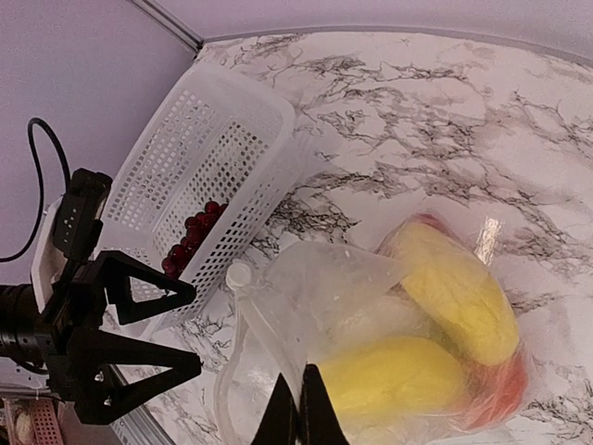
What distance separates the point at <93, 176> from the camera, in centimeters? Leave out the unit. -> 16.9
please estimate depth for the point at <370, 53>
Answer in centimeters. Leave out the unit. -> 39.9
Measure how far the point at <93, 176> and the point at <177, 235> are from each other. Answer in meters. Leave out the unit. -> 0.342
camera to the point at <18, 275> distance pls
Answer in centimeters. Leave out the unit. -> 53.8
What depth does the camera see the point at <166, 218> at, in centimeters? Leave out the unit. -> 52.9
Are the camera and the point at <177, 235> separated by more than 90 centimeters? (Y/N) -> N
